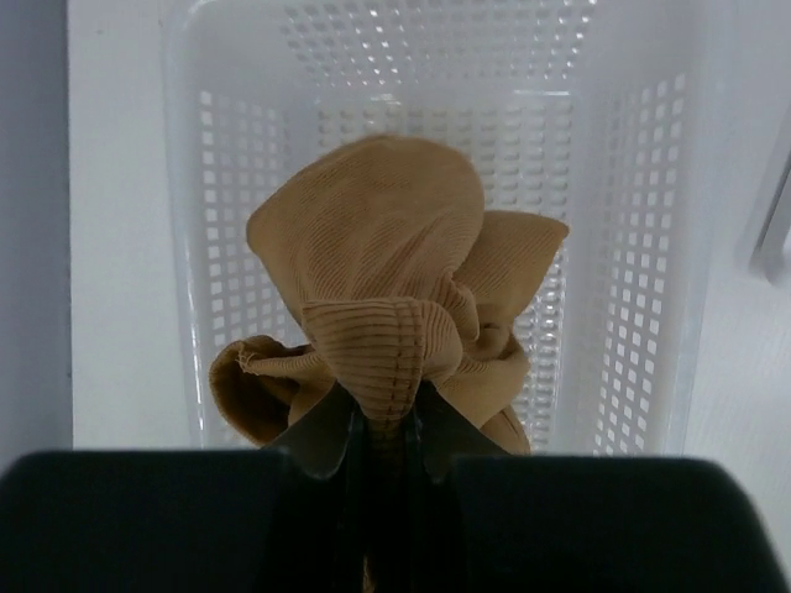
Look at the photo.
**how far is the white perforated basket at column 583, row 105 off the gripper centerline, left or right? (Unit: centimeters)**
Right: 11.8 cm.

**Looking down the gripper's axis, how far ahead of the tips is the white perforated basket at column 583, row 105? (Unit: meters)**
0.208 m.

